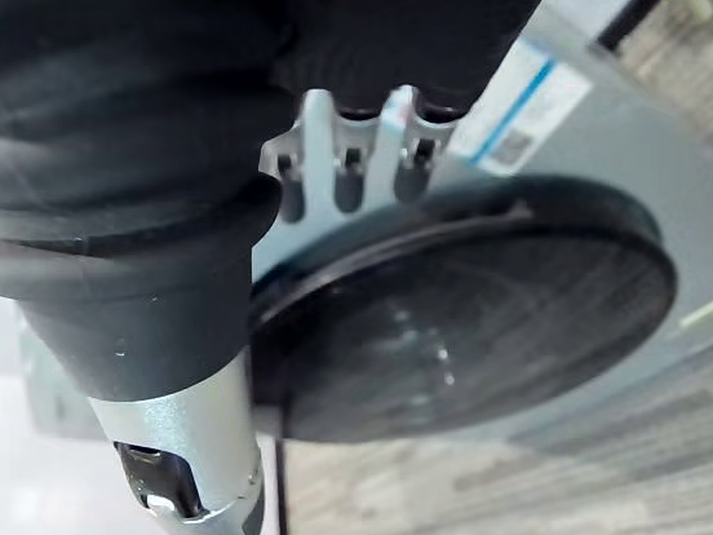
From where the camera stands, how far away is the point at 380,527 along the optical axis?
1.211m

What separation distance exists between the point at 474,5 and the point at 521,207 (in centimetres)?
19.3

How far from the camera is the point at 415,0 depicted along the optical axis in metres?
0.061

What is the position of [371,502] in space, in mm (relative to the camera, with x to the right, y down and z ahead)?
(48, 768, 1279)

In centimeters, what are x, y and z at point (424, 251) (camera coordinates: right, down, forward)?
(4.1, -1.0, 23.7)

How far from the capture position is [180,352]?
0.064 m

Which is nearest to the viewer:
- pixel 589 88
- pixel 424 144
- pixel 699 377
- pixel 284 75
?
pixel 284 75

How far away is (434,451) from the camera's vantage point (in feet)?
3.410

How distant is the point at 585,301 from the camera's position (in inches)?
12.52

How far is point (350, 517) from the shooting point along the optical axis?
138.2 cm

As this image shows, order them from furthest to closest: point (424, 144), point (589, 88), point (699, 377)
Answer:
point (699, 377), point (589, 88), point (424, 144)

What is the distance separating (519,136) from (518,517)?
84.4cm

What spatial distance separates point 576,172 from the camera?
0.250 m

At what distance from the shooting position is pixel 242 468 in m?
0.085

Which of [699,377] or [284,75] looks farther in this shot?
[699,377]

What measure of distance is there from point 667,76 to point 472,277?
26.41 inches

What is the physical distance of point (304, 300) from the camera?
0.251 m

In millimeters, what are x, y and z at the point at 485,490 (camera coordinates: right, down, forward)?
(286, 498, 877)

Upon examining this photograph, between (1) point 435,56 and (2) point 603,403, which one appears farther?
(2) point 603,403

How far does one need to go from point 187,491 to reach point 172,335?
3.6 cm

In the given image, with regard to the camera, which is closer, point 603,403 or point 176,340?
point 176,340

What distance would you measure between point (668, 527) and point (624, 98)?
2.164ft

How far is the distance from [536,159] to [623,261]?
4.47 inches
